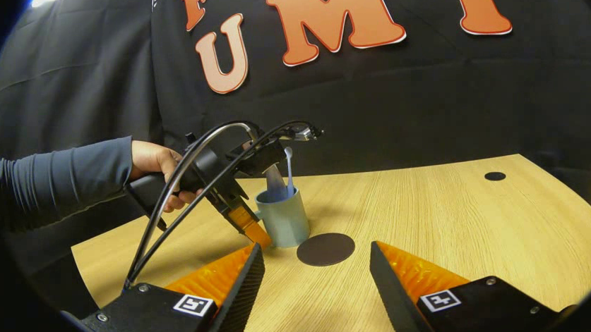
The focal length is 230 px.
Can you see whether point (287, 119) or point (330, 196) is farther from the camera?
point (287, 119)
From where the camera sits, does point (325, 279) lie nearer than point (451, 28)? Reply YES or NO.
YES
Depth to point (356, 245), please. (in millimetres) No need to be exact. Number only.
286
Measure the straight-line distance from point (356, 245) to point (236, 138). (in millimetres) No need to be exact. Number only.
649
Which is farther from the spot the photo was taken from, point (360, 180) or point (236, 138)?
point (236, 138)
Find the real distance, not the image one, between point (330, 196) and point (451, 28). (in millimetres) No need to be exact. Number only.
539
